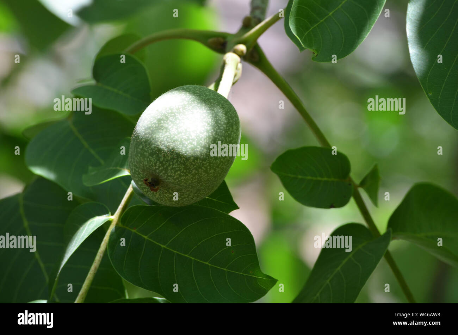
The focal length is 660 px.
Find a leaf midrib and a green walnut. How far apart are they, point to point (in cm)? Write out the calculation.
Leaf midrib: pixel (187, 255), depth ≈ 24.2 cm
Green walnut: pixel (183, 145), depth ≈ 21.0 cm
Gap across the image ≈ 3.9 cm
Depth gap = 24.2 - 21.0 = 3.2 cm
Straight-line distance = √(gap across the image² + depth gap²) = √(3.9² + 3.2²) = 5.0 cm
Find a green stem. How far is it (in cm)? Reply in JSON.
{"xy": [324, 142], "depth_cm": 29.9}
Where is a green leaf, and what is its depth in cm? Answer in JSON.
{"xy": [187, 255], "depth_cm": 24.2}
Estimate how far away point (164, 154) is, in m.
0.211
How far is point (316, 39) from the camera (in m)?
0.225
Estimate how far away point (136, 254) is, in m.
0.246
